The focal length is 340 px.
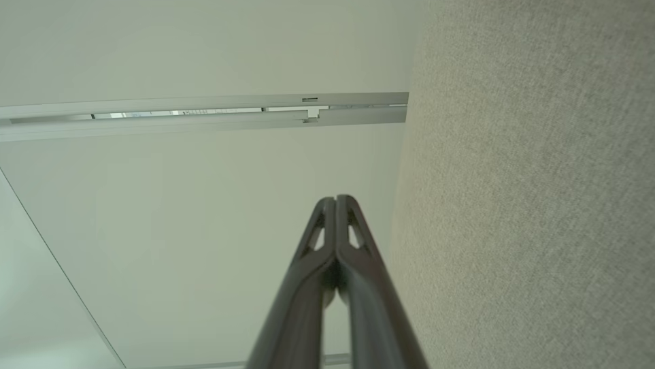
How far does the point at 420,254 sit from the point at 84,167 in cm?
74.5

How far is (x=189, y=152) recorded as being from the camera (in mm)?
741

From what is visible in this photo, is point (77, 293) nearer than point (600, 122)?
No

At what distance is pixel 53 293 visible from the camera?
2.843ft

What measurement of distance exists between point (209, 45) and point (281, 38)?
0.451ft

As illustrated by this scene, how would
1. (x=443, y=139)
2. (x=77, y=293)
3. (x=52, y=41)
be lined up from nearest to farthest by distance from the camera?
(x=443, y=139) < (x=52, y=41) < (x=77, y=293)

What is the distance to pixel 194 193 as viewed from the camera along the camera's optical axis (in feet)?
2.585

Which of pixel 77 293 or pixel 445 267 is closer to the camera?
pixel 445 267

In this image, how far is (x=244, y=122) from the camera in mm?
710

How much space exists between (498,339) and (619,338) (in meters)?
0.095

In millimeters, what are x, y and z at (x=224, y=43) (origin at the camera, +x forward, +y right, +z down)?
(639, -199, -271)

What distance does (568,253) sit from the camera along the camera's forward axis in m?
0.166

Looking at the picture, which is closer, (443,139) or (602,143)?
(602,143)

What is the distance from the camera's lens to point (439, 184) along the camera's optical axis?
12.05 inches

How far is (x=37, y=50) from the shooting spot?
1.979 ft

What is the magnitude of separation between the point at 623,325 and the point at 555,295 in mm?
37

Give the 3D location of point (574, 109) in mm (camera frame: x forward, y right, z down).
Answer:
(156, 116, -35)

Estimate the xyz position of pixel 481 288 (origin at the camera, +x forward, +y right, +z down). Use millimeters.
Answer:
(244, 112, 75)

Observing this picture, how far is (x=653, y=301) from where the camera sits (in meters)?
0.127

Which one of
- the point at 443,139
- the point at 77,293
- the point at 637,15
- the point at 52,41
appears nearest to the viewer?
the point at 637,15

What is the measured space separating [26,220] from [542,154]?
0.993 meters

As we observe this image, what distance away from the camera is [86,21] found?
58.9cm

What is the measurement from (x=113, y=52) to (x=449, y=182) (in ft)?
2.161
